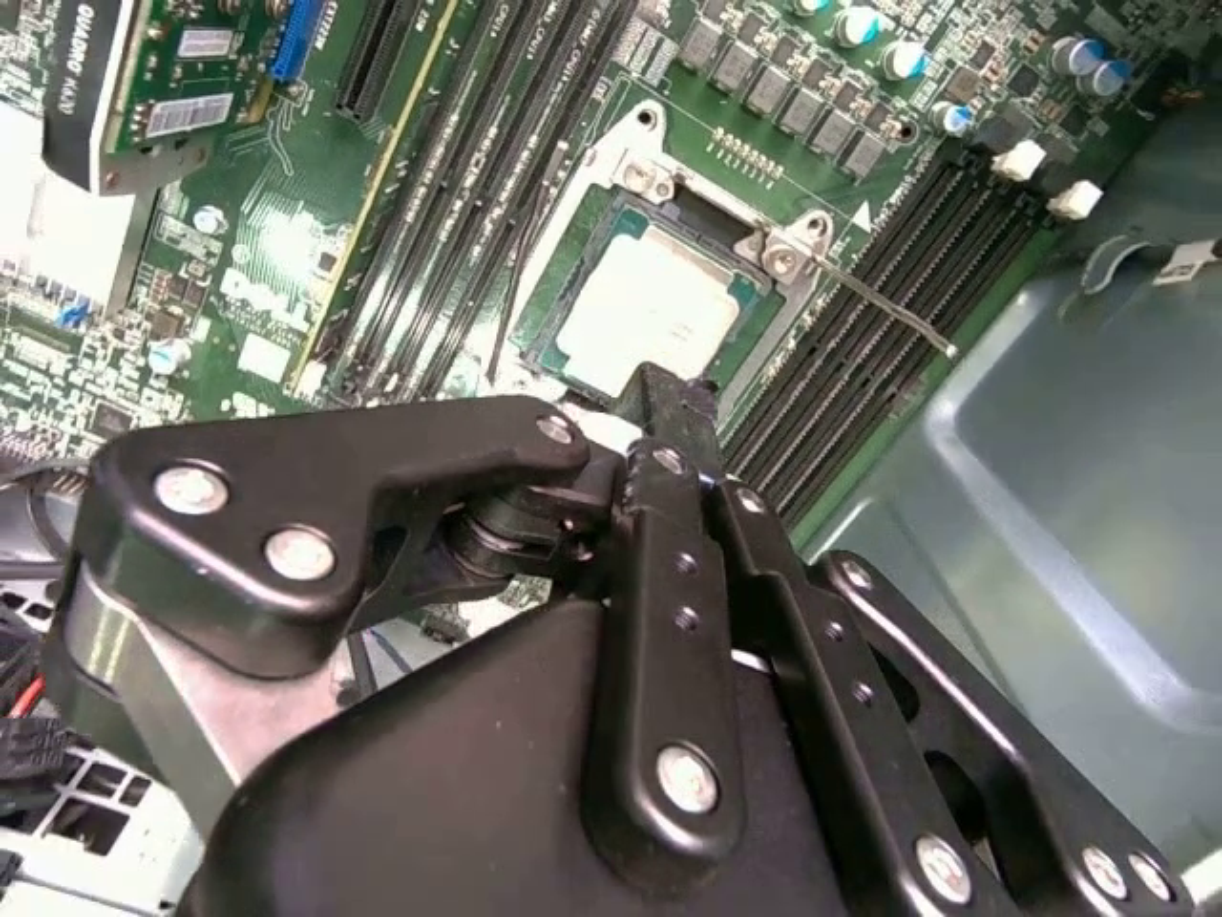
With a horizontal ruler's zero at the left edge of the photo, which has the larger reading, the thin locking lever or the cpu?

the thin locking lever

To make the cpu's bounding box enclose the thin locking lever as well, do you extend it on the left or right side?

right

